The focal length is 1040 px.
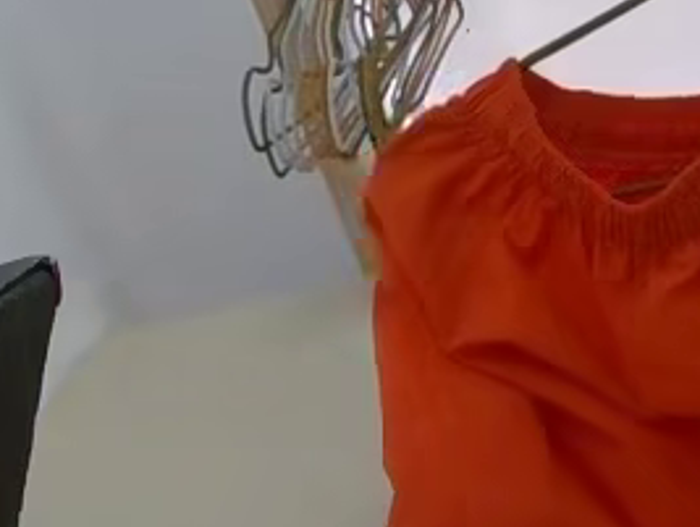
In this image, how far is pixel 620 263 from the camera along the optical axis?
1.207 ft

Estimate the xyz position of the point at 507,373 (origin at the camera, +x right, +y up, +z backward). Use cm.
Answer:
(5.6, -3.9, -37.7)

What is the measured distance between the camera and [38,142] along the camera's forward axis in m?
0.91

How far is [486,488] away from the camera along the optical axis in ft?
1.18

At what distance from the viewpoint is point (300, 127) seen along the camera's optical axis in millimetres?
710

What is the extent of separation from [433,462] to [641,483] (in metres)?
0.08

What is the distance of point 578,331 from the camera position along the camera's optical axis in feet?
1.23

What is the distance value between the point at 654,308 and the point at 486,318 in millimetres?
58

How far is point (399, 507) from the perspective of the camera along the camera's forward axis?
36.3 cm

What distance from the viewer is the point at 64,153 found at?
0.94 meters

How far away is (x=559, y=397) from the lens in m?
0.37

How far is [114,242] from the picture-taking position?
3.194 feet

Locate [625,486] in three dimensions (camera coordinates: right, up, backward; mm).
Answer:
(99, -80, -379)

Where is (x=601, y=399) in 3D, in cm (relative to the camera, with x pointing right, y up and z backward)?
(9.0, -4.9, -37.6)
